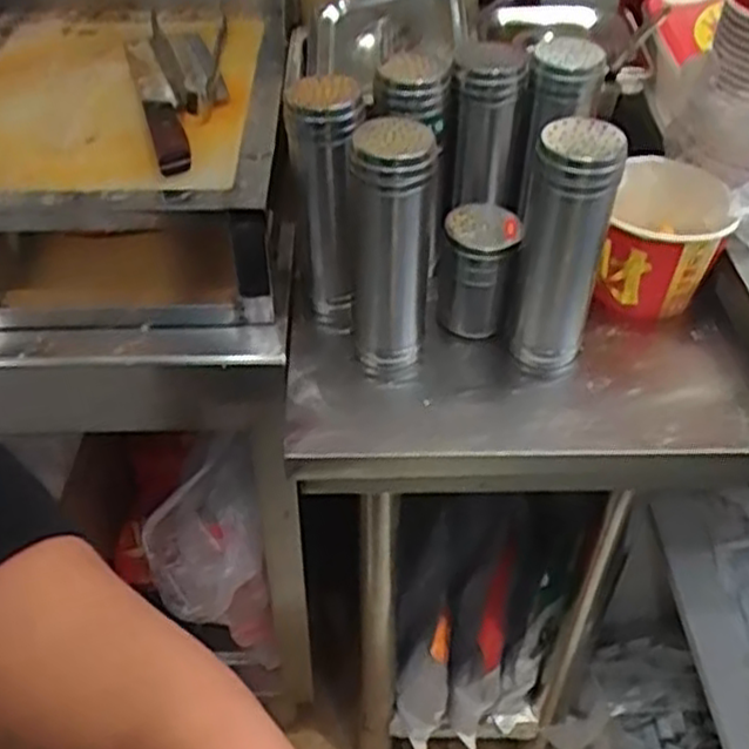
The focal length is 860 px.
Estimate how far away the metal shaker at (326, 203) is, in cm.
73.1
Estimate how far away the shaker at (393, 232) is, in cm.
68.4
